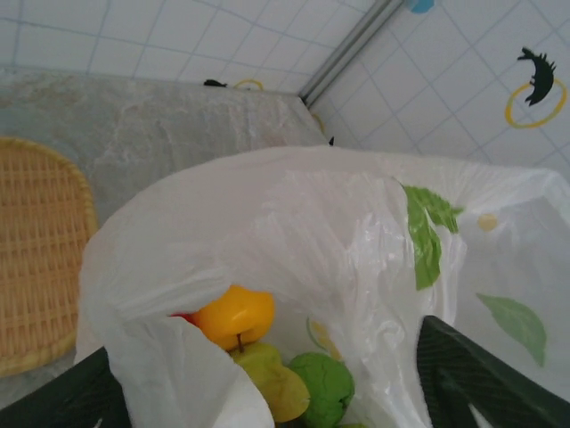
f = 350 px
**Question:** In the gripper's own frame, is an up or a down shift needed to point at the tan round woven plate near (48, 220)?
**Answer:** down

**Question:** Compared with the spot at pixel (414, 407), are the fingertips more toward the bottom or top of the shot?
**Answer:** top

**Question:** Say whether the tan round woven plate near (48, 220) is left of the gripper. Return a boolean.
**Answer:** true

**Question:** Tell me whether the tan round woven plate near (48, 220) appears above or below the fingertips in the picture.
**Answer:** above

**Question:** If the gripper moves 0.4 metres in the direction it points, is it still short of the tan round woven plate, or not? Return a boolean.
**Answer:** false

